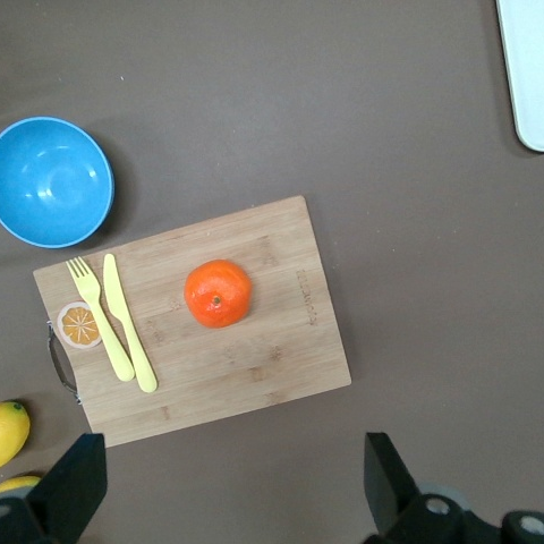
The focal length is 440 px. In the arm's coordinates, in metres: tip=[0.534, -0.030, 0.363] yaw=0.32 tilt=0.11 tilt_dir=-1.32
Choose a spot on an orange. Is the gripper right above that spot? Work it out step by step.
Orange: pixel (219, 286)
Where the gripper would land: (257, 270)
Error right in the image ≈ -0.041 m
Error up in the image ≈ -0.009 m
Image right, in the arm's axes = (cos(yaw), sin(yaw)) = (cos(0.32), sin(0.32)) = (0.949, 0.315)
Image up, in the arm's axes = (-sin(yaw), cos(yaw)) = (-0.315, 0.949)
Move = error right · image right + error up · image up = -0.041 · (0.949, 0.315) + (-0.009) · (-0.315, 0.949) = (-0.036, -0.021) m
New position = tip + move = (0.534, -0.030) + (-0.036, -0.021) = (0.498, -0.051) m
Distance to move = √((-0.036)² + (-0.021)²) = 0.042 m
Lined up (within 0.02 m)? 0.042 ≥ 0.02, so no
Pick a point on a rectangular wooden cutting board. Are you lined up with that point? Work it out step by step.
Rectangular wooden cutting board: pixel (279, 356)
Where the gripper would land: (257, 270)
Error right in the image ≈ 0.025 m
Error up in the image ≈ -0.107 m
Image right, in the arm's axes = (cos(yaw), sin(yaw)) = (cos(0.32), sin(0.32)) = (0.949, 0.315)
Image up, in the arm's axes = (-sin(yaw), cos(yaw)) = (-0.315, 0.949)
Move = error right · image right + error up · image up = 0.025 · (0.949, 0.315) + (-0.107) · (-0.315, 0.949) = (0.057, -0.094) m
New position = tip + move = (0.534, -0.030) + (0.057, -0.094) = (0.591, -0.124) m
Distance to move = √(0.057² + (-0.094)²) = 0.110 m
Lined up (within 0.02 m)? 0.110 ≥ 0.02, so no
